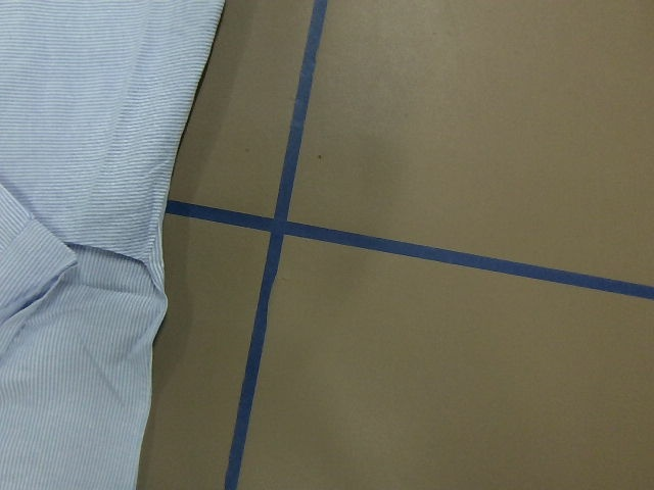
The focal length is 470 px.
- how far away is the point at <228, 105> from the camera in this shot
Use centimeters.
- Approx. 35cm.
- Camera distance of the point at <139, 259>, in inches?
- Approx. 13in.
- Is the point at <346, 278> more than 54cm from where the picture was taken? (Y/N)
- N.
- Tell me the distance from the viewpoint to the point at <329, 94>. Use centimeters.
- Approx. 36cm.
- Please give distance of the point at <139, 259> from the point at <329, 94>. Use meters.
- Approx. 0.18m.
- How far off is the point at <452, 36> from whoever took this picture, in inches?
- Approx. 14in.
